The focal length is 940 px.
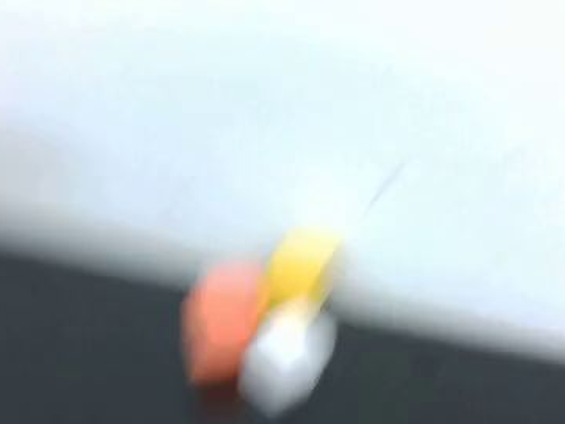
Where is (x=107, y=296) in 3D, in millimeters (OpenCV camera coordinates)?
(-123, 59, 655)

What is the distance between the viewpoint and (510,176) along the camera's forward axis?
0.60m

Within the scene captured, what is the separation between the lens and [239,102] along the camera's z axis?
623 millimetres

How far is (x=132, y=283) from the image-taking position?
67.0 cm

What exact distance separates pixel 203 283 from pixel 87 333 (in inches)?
3.76

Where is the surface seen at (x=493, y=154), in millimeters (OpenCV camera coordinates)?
(130, -35, 599)

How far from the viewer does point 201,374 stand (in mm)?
598

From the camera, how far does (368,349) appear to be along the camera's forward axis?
0.63 metres

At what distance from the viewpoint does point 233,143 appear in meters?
0.64

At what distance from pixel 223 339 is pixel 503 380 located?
18.0cm

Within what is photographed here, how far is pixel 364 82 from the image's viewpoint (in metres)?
0.59

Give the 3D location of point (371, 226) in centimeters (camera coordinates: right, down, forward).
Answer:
(6.0, 1.0, 64.8)

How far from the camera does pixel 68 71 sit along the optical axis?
643mm

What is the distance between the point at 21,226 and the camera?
717mm

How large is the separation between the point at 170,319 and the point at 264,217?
9.8 centimetres

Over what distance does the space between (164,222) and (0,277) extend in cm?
12.4

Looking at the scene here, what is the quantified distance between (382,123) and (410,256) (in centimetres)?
10.2

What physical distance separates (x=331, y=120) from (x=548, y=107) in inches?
5.12
